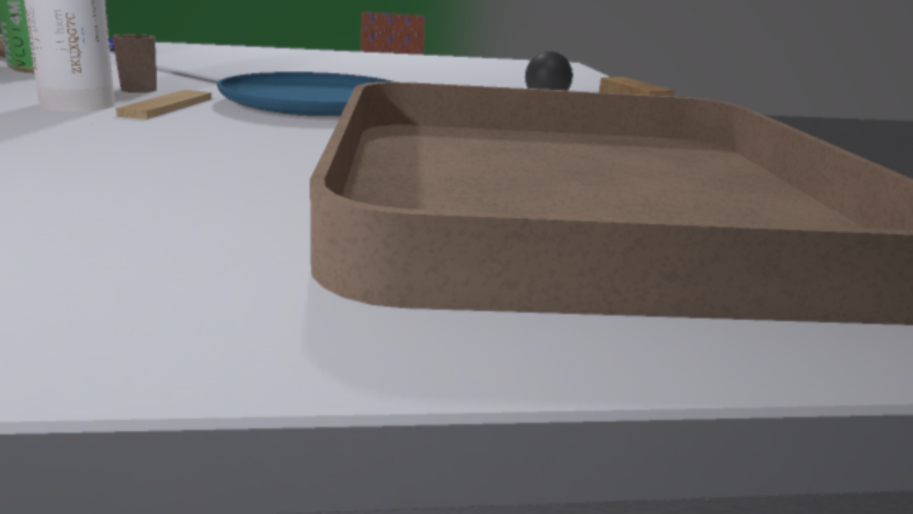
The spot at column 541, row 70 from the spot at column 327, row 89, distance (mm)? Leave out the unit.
183
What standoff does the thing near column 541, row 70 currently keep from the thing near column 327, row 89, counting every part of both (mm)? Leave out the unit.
114
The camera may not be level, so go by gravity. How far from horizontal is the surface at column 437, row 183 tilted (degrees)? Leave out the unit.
0
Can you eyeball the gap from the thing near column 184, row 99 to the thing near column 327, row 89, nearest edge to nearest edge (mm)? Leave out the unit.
8
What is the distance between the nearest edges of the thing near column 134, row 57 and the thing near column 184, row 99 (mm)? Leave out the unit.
32
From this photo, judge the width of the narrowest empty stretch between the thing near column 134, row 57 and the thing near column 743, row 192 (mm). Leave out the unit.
207
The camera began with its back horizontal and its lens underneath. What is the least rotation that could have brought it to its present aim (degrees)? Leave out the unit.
69
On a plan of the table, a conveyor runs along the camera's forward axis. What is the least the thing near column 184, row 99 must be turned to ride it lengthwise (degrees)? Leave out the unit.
9
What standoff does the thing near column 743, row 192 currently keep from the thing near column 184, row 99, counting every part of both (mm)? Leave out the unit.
141
